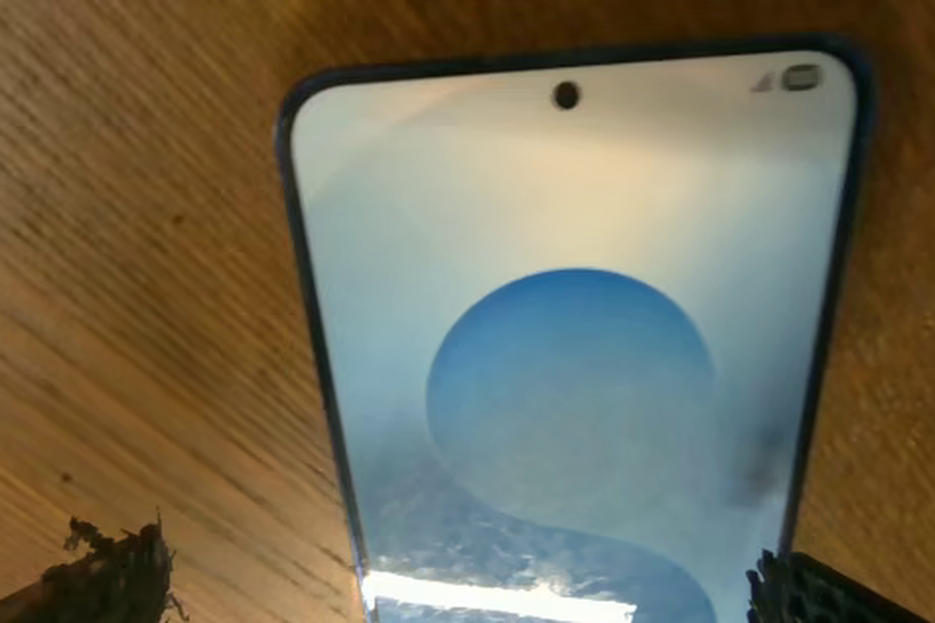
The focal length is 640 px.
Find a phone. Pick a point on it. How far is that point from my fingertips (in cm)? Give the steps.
Where the fingertips would meet: at (468, 582), depth ≈ 9.5 cm
Phone: at (573, 209), depth ≈ 8.8 cm
Forward = object depth - fingertip depth = 8.8 - 9.5 = -0.7 cm
Right of the fingertips ≈ 1.4 cm
Down from the fingertips ≈ -5.4 cm
Distance = √(forward² + right² + down²) = √((-0.7)² + 1.4² + (-5.4)²) = 5.6 cm
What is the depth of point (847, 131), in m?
0.083
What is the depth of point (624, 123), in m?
0.083
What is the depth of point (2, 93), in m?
0.089
